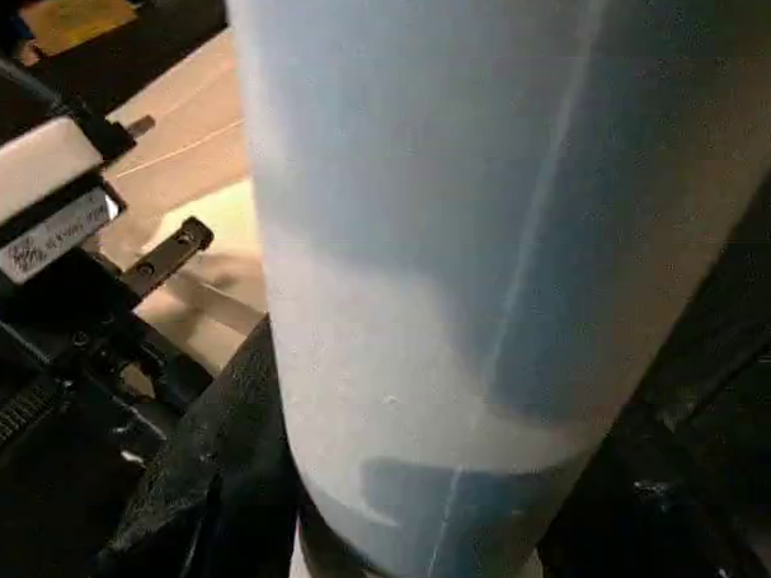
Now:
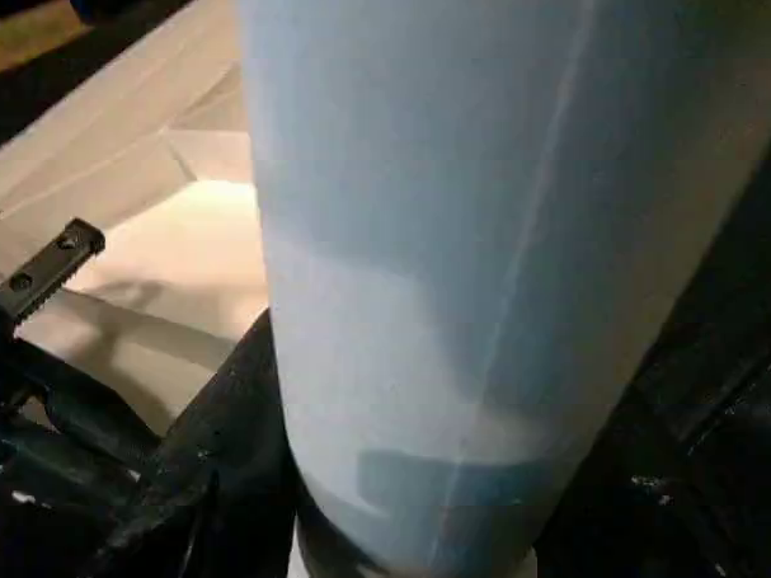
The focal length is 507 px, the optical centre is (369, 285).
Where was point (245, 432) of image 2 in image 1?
on the gripper
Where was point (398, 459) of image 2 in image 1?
moved
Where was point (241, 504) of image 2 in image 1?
on the gripper
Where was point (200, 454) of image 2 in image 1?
on the gripper
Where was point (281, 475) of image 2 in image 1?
on the gripper
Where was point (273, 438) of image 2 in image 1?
on the gripper
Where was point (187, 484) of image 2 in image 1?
on the gripper
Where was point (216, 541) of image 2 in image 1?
on the gripper
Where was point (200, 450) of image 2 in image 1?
on the gripper
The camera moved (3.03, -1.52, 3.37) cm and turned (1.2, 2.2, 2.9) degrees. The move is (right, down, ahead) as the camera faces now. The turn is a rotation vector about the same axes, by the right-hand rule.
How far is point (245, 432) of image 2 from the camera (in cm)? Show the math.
Match in image 1: it moves with the camera, so can't triangulate
Depth ~ 7.2 cm
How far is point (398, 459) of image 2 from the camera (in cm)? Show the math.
Match in image 1: it moved, so can't triangulate
Depth ~ 6.0 cm
